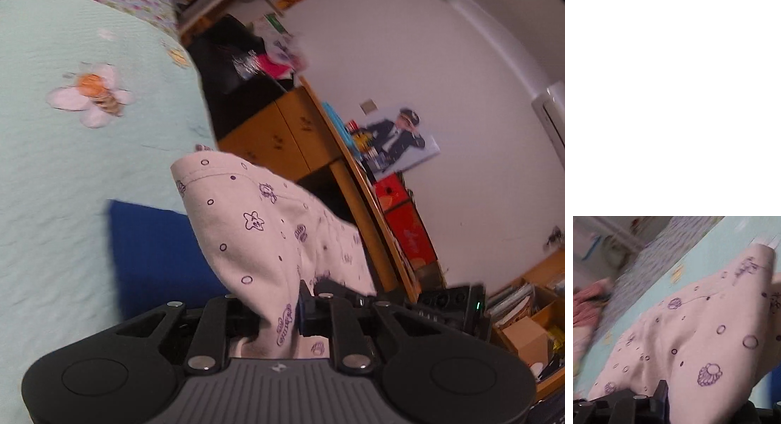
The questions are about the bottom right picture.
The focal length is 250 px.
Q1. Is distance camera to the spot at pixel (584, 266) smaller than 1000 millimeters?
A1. No.

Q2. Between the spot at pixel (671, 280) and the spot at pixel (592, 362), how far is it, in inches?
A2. 28.0 inches.

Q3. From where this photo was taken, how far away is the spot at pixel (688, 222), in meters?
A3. 1.235 meters.

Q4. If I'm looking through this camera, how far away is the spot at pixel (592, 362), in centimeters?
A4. 133.9 centimeters.

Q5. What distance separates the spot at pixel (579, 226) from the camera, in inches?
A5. 99.3 inches.

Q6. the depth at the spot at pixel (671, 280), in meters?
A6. 0.958 meters.

